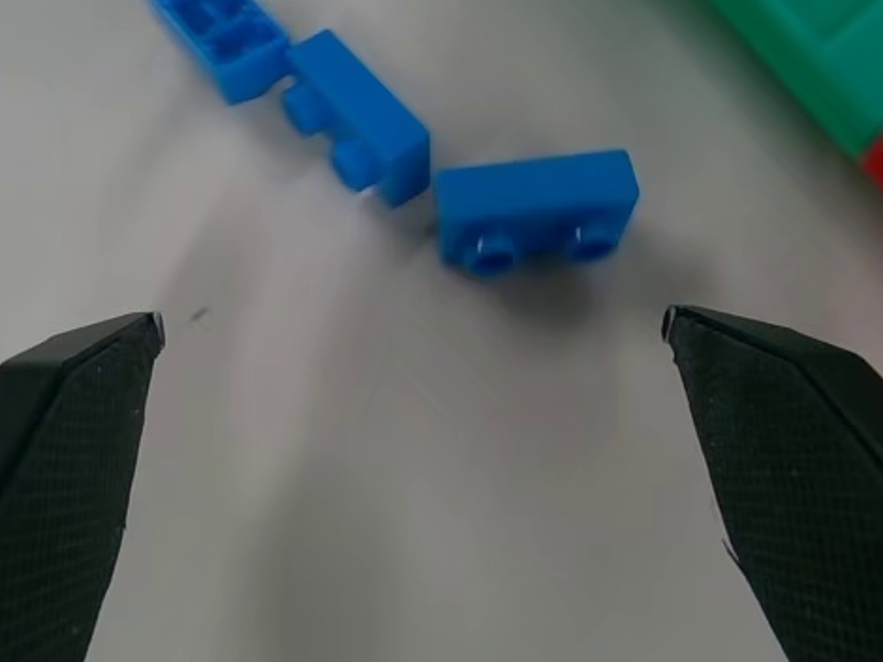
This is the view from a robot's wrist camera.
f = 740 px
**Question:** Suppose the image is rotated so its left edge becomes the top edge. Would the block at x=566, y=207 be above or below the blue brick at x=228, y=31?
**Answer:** Below.

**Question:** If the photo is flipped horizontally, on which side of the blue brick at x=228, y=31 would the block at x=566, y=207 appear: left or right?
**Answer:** Left.

